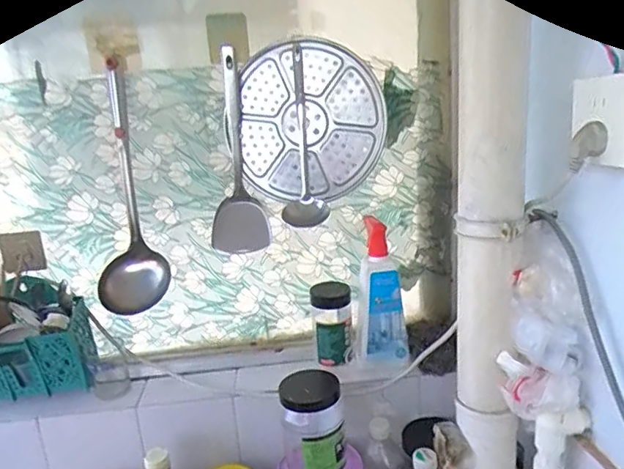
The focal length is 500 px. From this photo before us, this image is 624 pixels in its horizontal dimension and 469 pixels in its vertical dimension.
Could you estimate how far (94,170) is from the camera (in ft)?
2.58

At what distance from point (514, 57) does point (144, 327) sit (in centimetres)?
68.0

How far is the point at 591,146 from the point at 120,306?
627mm

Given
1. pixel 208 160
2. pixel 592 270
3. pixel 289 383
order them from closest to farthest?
1. pixel 592 270
2. pixel 289 383
3. pixel 208 160

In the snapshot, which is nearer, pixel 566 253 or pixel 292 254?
pixel 566 253

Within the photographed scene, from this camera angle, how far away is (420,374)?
80.5 cm

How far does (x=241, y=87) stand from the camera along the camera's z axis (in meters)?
0.76

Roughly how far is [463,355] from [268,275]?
0.34 m

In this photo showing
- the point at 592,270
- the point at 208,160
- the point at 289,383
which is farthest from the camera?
the point at 208,160

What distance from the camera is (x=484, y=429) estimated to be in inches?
25.59

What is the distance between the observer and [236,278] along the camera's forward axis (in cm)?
83.6

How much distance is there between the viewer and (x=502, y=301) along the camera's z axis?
591 millimetres

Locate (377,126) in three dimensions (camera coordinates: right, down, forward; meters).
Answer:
(0.101, -0.167, 0.775)

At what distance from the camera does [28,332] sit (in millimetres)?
726

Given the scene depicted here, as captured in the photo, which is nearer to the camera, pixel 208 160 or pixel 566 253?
pixel 566 253

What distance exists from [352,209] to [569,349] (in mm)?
378

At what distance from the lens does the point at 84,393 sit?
792 millimetres

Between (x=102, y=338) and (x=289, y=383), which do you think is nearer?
(x=289, y=383)

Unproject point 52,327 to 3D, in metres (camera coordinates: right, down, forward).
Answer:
(-0.372, 0.133, 0.719)

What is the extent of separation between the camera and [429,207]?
2.776 feet

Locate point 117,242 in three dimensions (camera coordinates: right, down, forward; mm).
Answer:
(-312, 14, 804)

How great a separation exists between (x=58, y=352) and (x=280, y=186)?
1.381 ft

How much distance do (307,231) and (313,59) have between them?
26.8cm
